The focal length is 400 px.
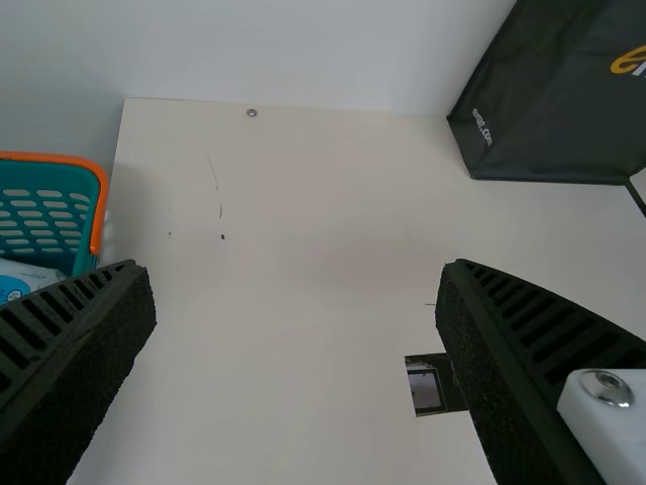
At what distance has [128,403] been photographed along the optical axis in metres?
0.347

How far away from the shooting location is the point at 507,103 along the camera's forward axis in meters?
0.509

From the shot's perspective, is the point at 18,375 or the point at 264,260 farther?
the point at 264,260

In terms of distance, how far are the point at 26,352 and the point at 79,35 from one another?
50.8 centimetres

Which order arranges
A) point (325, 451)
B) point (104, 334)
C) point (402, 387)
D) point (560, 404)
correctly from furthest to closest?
point (402, 387)
point (325, 451)
point (104, 334)
point (560, 404)

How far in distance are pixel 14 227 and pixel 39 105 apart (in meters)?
0.171

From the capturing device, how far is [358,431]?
0.371m

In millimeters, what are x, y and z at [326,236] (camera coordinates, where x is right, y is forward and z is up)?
(4, 474, -1)

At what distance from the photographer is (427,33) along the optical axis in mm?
506

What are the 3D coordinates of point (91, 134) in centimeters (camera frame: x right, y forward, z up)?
(-34.1, 57.5, 14.9)

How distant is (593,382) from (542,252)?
1.732ft

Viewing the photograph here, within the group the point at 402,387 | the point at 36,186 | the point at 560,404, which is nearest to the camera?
the point at 560,404

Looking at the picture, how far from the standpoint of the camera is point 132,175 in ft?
1.532

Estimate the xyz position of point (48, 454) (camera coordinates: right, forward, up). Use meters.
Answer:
(-0.050, 0.071, -0.040)

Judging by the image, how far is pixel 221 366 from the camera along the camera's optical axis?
377mm

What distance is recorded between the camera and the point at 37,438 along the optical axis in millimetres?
68

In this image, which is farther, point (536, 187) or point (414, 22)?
point (536, 187)

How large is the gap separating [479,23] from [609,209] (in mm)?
343

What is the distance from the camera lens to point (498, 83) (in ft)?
1.714

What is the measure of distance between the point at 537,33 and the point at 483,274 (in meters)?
0.471

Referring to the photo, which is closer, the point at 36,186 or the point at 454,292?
the point at 454,292

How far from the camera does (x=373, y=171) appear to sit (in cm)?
54.3

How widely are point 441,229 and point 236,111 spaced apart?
1.064 feet
